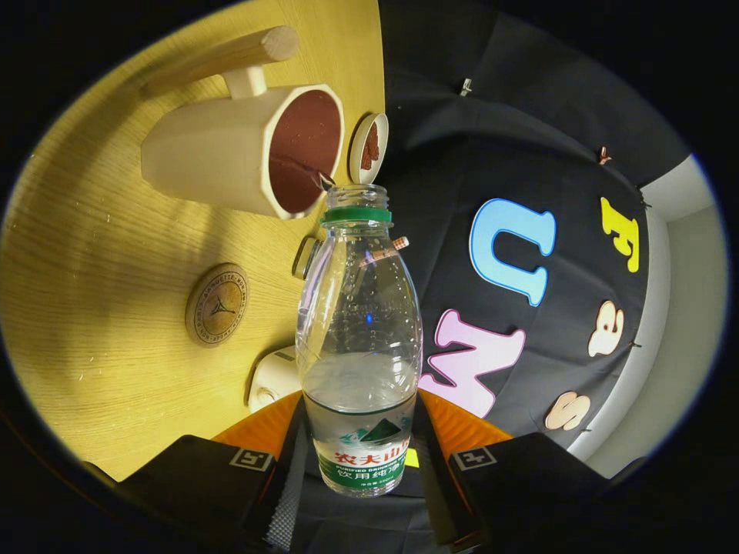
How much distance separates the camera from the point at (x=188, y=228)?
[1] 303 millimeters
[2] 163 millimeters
[2]
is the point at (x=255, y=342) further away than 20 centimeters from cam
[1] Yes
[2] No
[1]
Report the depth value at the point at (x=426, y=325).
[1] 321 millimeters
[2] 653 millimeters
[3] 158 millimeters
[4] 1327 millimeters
[2]
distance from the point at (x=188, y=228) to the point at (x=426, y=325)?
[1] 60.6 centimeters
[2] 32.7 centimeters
[1]
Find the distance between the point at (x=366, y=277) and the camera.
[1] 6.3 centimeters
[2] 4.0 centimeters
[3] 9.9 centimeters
[3]
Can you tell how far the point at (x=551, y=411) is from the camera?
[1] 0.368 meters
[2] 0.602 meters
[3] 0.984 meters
[2]
